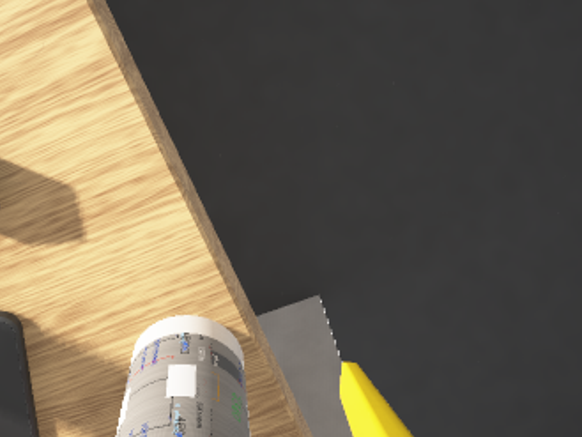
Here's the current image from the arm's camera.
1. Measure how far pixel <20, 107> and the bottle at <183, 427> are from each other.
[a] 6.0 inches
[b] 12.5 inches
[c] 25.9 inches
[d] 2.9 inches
[a] 6.0 inches
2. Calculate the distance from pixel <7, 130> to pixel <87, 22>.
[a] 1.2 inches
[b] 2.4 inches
[b] 2.4 inches
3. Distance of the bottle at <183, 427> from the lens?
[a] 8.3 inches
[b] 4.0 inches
[a] 8.3 inches
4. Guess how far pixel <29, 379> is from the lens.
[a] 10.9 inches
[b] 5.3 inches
[a] 10.9 inches
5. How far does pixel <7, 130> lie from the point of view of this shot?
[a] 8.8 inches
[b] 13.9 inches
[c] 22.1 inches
[a] 8.8 inches
